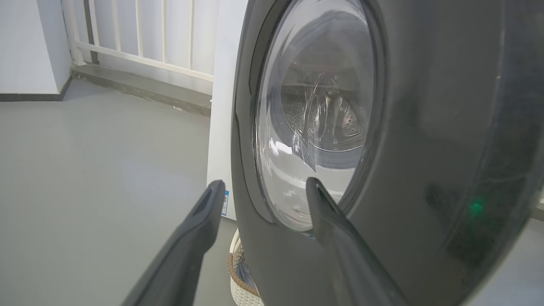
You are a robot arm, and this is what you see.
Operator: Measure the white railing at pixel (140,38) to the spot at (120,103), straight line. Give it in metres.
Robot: 0.43
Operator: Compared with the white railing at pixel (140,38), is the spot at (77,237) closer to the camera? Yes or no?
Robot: yes
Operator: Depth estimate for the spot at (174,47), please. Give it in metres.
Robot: 1.28
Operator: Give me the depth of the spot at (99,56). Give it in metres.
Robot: 1.44
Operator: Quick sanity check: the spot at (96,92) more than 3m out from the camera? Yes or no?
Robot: no
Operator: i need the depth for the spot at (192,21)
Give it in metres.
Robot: 1.19
